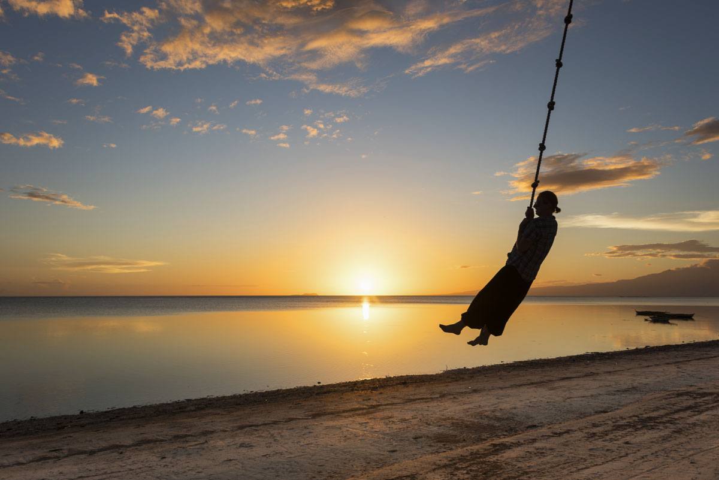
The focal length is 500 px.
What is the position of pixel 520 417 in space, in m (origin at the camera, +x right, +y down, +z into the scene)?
(3.19, 3.51, 9.91)

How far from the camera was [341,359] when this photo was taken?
28.3 meters

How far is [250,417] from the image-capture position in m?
11.1

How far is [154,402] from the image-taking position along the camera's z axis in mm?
17547

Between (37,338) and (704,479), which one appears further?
(37,338)

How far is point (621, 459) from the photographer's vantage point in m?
6.77

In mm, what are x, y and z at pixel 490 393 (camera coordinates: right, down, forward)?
(3367, 3944, 12898)

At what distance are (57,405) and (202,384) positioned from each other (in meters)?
5.41

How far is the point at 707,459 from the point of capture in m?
6.65

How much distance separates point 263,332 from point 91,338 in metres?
14.1

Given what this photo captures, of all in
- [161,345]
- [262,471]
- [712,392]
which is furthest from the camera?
[161,345]

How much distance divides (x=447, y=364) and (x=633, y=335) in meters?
23.4

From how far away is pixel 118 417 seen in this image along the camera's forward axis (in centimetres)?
1265

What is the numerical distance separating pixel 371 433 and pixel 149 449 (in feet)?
12.5

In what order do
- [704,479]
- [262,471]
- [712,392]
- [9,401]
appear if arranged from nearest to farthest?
[704,479], [262,471], [712,392], [9,401]

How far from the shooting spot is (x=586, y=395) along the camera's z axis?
40.0 ft

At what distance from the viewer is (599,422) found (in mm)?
9133

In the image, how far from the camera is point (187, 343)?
36562 millimetres

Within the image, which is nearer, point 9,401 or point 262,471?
point 262,471

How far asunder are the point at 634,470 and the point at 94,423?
37.6ft

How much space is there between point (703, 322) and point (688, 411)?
58.7 metres

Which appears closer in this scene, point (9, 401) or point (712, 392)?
point (712, 392)

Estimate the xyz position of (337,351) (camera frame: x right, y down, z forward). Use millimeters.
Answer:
(-1395, 7110, 32000)
